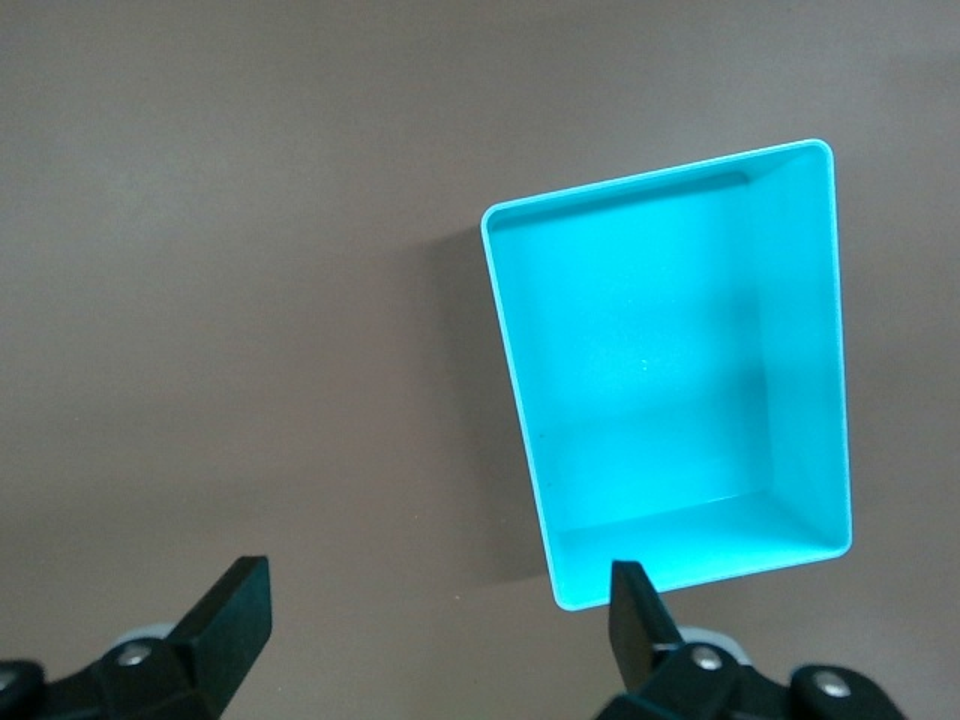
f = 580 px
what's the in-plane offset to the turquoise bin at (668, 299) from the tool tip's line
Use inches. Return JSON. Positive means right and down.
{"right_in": 6.9, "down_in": -2.9}
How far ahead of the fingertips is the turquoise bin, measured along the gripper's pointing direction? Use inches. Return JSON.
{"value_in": 13.8}
